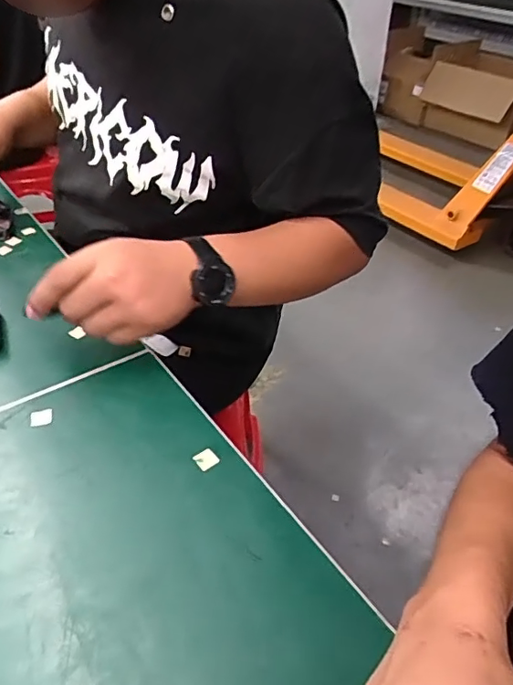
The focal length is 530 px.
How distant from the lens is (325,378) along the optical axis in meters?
1.544

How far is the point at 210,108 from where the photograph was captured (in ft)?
1.765

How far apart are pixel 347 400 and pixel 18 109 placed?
1088mm

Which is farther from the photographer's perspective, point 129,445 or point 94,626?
point 129,445

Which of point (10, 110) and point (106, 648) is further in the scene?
point (10, 110)

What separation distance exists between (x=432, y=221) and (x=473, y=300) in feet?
1.119

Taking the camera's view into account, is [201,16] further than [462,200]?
No

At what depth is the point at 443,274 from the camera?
2.079 metres

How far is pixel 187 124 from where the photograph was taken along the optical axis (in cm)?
53.6

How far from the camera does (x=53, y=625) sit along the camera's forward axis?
12.13 inches

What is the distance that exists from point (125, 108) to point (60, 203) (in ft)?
0.602

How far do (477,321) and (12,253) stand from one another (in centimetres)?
161.9

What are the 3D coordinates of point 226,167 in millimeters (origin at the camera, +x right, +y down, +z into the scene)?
(-32, -190, 572)

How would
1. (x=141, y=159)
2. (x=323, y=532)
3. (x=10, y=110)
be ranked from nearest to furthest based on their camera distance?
(x=141, y=159)
(x=10, y=110)
(x=323, y=532)

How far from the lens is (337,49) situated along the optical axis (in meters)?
0.531

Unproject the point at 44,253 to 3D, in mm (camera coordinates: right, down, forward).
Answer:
(-256, -108, 637)

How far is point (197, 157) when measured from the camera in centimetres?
55.1

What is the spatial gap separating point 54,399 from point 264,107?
349mm

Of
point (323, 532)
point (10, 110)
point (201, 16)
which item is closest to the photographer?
point (201, 16)

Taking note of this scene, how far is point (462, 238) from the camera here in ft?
6.679

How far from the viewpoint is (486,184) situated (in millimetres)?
1948

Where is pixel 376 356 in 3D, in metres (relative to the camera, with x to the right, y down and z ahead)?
(0.380, 0.045, 1.667)

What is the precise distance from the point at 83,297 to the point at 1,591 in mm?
220
